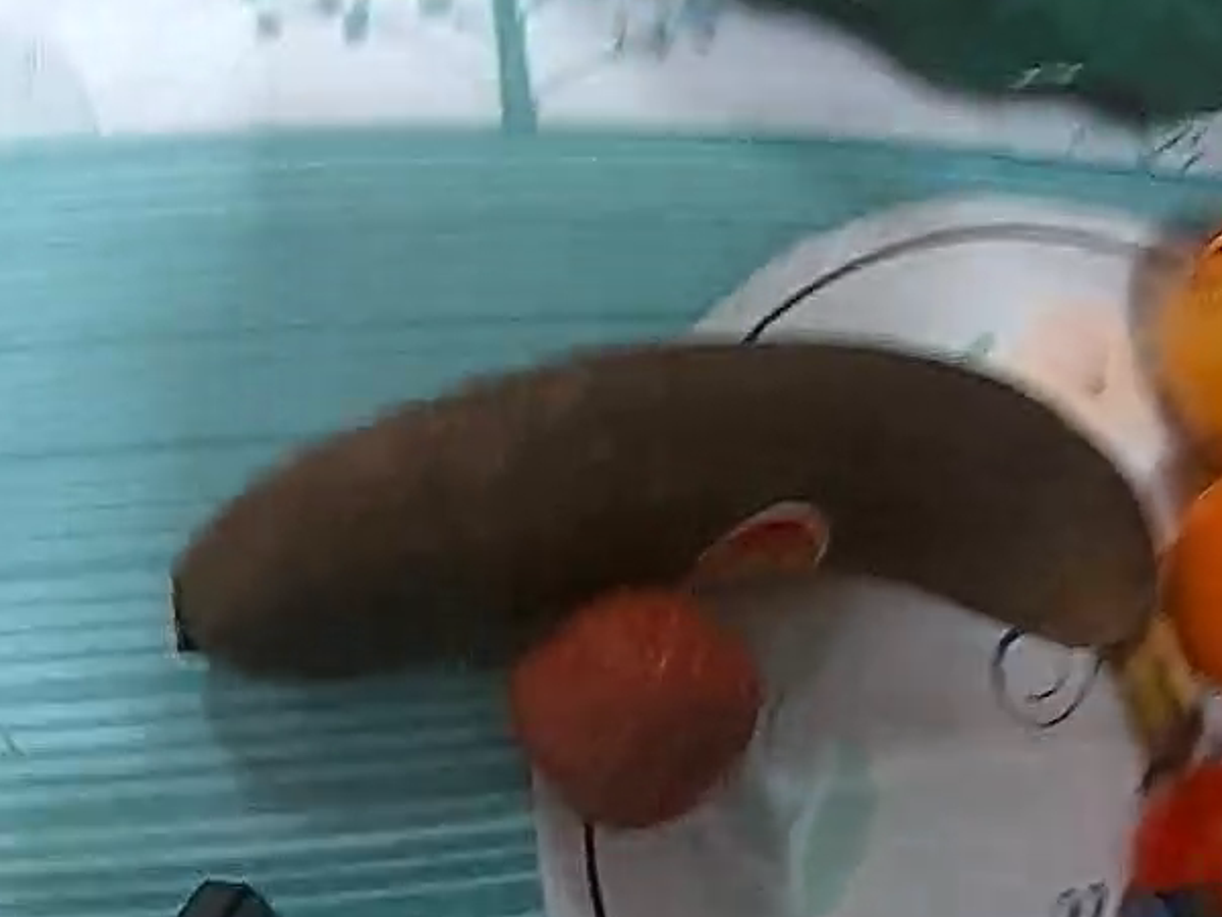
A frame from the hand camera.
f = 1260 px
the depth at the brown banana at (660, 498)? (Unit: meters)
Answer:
Approximately 0.151 m.
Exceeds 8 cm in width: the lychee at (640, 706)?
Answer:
no
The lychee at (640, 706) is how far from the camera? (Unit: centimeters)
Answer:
About 14.6 cm from the camera.
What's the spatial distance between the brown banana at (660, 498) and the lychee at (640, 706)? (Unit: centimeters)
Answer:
Somewhere around 2.5 cm.
